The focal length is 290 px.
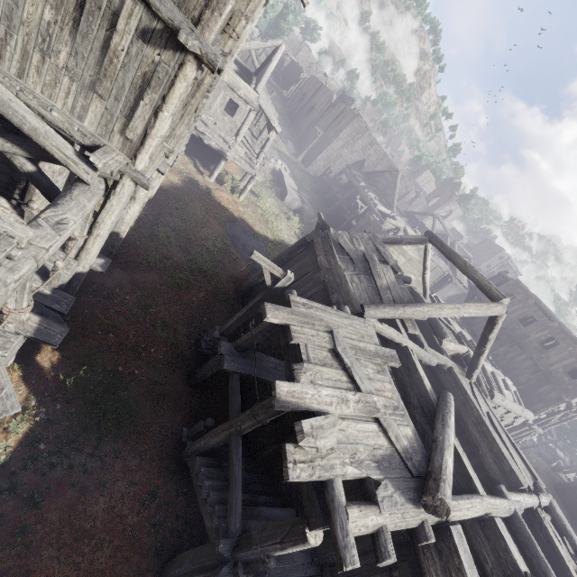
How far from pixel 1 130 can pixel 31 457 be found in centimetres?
684

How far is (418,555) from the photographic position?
5.27 m

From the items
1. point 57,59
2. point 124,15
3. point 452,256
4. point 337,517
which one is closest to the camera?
point 337,517

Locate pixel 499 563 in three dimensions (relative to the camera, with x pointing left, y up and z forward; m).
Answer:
(-4.54, -5.94, 6.23)

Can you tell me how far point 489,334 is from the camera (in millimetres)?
10703

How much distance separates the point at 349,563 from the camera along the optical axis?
3.93 m

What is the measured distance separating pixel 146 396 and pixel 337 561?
6.68 m

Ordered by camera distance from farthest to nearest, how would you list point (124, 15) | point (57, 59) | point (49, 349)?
point (49, 349), point (57, 59), point (124, 15)

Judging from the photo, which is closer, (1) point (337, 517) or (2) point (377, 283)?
(1) point (337, 517)

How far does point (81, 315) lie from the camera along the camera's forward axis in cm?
862

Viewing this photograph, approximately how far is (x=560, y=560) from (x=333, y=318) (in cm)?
937

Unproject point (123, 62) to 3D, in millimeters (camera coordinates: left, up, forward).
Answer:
(2983, 4094, 5230)

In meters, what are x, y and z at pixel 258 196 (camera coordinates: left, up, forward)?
(2.41, 7.32, 23.06)

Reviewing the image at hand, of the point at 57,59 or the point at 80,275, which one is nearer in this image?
the point at 57,59

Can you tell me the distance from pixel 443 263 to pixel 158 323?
36100 mm

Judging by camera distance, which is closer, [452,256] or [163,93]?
[163,93]

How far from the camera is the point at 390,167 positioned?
42.5 meters

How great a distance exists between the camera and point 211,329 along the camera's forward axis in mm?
10797

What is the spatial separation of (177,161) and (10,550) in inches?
656

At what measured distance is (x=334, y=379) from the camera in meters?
6.01

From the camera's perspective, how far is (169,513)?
284 inches

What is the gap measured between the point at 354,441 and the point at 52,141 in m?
7.95

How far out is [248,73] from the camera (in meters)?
22.8
